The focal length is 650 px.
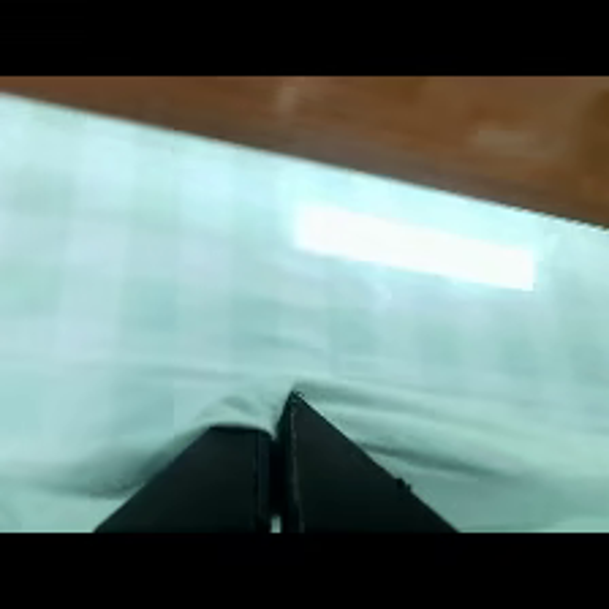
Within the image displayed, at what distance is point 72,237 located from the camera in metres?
0.449

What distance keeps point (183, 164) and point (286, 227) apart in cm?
9.4

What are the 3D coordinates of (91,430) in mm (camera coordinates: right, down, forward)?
(-118, 71, 400)

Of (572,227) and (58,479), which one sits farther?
(572,227)

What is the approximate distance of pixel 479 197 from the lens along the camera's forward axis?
2.018 feet

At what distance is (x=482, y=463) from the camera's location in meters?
0.493

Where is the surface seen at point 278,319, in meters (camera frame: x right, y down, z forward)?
(-0.004, 0.003, 0.480)

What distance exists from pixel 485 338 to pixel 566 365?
8.3cm

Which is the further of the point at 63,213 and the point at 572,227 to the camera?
the point at 572,227

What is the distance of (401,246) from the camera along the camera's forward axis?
554mm

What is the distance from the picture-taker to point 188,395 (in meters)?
0.433

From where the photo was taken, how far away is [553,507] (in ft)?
1.639

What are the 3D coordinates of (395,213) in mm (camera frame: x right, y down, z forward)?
(97, -88, 566)

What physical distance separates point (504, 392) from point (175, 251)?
284 millimetres

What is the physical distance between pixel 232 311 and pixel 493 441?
0.226 meters

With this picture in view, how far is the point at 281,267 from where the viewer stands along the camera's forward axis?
19.70 inches

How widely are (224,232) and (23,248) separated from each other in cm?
14.3

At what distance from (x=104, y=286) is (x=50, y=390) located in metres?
0.080

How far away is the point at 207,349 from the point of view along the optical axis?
0.450m

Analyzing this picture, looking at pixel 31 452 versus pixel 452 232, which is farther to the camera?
pixel 452 232

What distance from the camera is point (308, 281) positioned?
50.4cm
